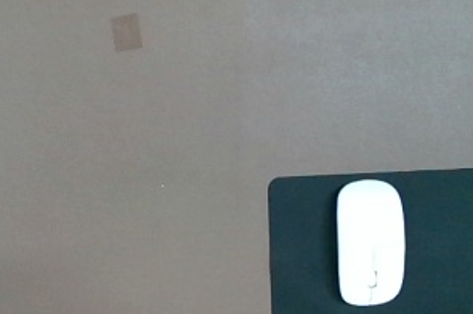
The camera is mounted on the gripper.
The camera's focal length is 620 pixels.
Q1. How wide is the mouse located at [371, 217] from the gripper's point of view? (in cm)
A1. 6.0 cm

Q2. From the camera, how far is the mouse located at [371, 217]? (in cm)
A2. 54.6 cm

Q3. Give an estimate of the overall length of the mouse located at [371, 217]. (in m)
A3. 0.112 m

